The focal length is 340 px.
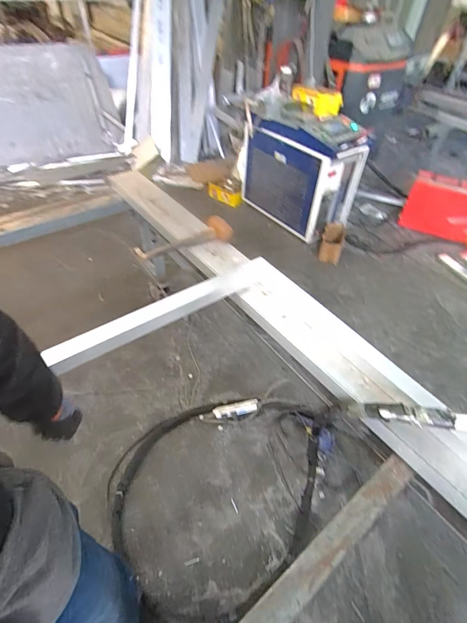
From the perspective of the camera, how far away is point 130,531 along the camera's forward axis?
1.143 meters

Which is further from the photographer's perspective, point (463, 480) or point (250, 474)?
point (250, 474)

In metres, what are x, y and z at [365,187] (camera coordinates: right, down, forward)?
(0.994, -0.933, 2.558)

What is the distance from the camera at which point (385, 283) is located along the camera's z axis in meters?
2.053

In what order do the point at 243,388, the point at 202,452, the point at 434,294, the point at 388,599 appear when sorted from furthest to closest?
1. the point at 434,294
2. the point at 243,388
3. the point at 202,452
4. the point at 388,599

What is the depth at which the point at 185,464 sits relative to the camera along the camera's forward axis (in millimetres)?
1317

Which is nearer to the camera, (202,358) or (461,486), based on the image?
(461,486)

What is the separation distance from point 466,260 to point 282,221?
3.886ft

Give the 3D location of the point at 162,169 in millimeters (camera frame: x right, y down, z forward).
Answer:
(-571, -1137, 2711)

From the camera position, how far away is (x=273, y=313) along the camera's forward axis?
1036mm

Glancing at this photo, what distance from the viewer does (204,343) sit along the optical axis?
1693 mm

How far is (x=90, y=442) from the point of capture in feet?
4.378

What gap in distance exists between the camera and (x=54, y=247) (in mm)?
2064

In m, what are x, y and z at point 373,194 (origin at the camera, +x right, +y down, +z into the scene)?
(1.042, -0.869, 2.527)

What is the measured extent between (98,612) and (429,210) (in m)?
2.601

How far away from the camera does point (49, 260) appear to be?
1.974 metres

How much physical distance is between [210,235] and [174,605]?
3.922ft

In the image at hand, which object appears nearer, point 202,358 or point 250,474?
point 250,474

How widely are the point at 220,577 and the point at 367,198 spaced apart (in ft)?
8.144

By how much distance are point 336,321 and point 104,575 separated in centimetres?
77.2

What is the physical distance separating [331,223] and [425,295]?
715mm

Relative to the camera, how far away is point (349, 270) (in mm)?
2039

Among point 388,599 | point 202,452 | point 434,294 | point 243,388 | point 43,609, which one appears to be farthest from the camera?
point 434,294
